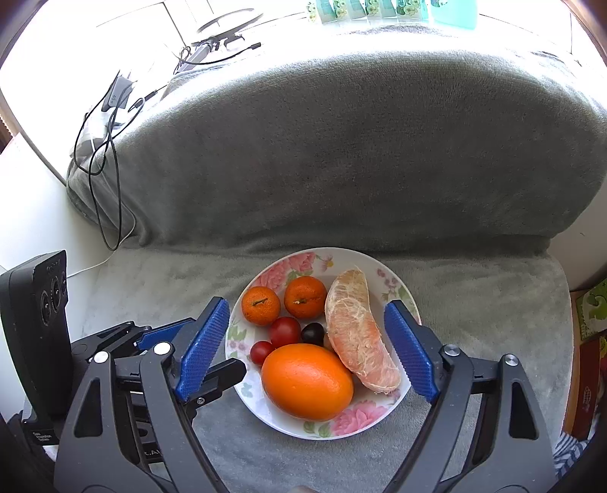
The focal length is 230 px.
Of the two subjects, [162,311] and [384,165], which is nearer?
[384,165]

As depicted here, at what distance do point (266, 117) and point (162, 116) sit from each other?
0.344ft

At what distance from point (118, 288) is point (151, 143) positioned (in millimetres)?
322

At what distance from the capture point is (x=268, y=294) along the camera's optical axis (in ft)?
0.662

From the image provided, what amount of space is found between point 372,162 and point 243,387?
22.3cm

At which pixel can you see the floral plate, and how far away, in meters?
(343, 426), 0.143 meters

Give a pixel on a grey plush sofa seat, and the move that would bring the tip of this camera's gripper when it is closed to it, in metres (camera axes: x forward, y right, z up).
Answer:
(474, 303), offset (0.052, 0.168, -0.027)

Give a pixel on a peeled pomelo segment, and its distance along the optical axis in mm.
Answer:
(358, 337), 156 mm

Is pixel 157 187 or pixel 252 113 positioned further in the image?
pixel 157 187

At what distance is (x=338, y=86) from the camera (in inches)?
4.74

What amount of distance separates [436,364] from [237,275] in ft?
0.819

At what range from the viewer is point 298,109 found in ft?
0.462

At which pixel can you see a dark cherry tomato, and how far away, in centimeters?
(313, 333), 19.8 centimeters

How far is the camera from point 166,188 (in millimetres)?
243

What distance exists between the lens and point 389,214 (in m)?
0.206

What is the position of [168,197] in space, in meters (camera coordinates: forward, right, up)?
(0.258, -0.174, 0.053)

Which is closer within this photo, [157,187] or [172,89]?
[172,89]

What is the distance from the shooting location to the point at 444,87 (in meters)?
0.100

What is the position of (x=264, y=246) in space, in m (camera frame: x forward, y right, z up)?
(0.301, -0.052, -0.010)

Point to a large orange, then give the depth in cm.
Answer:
(307,381), 14.0 cm

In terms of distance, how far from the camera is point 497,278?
0.183 m

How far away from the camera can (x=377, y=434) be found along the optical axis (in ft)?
0.484
